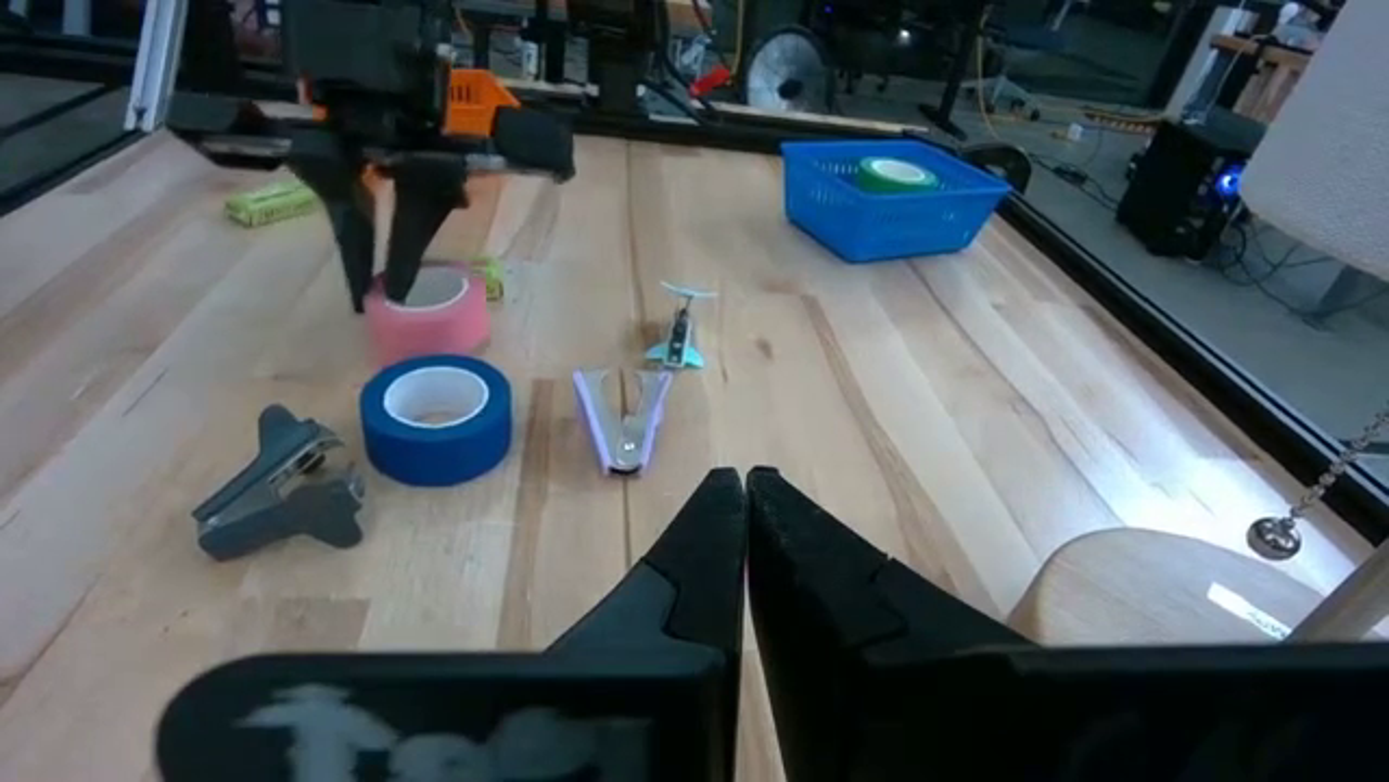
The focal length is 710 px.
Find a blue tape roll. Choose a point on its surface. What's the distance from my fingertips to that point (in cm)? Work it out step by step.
Where the fingertips would meet: at (757, 509), depth: about 10.9 cm
Blue tape roll: at (437, 400), depth: about 29.7 cm
Ahead = object depth - fingertip depth = 29.7 - 10.9 = 18.8 cm
Right of the fingertips: about -11.6 cm
Down from the fingertips: about -1.4 cm
Distance = sqrt(ahead^2 + right^2 + down^2) = sqrt(18.8^2 + (-11.6)^2 + (-1.4)^2) = 22.1 cm
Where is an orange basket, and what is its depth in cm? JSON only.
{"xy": [474, 85], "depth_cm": 54.1}
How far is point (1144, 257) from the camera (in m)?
2.96
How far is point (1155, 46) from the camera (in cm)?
361.0
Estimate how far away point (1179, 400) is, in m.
0.42
